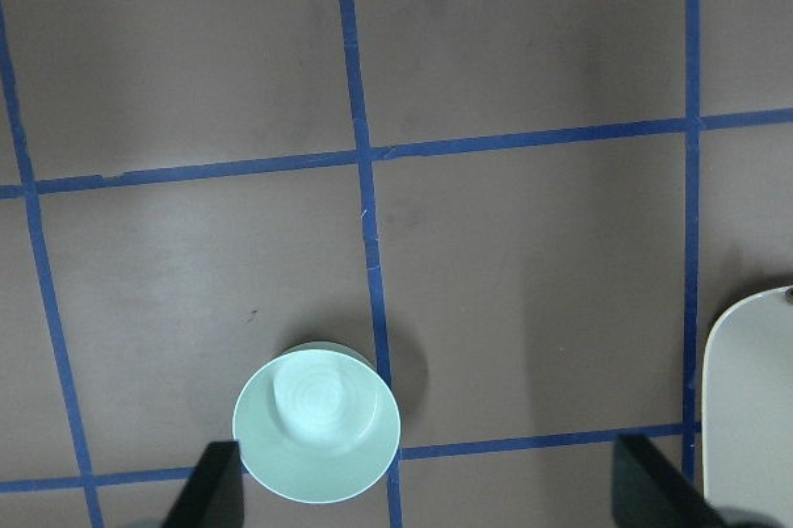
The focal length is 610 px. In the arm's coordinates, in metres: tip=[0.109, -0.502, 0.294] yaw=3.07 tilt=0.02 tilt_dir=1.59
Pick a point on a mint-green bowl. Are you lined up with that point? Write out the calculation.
Mint-green bowl: at (315, 415)
Going straight down, the gripper lands at: (394, 257)
Error right in the image ≈ -0.063 m
Error up in the image ≈ -0.124 m
Image right, in the arm's axes = (cos(yaw), sin(yaw)) = (cos(3.07), sin(3.07)) = (-0.997, 0.072)
Image up, in the arm's axes = (-sin(yaw), cos(yaw)) = (-0.072, -0.997)
Move = error right × image right + error up × image up = -0.063 × (-0.997, 0.072) + (-0.124) × (-0.072, -0.997) = (0.072, 0.119) m
Target = tip + move = (0.109, -0.502) + (0.072, 0.119) = (0.181, -0.383) m
Distance to move = √(0.072² + 0.119²) = 0.139 m
Lined up (within 0.02 m)? 0.139 ≥ 0.02, so no
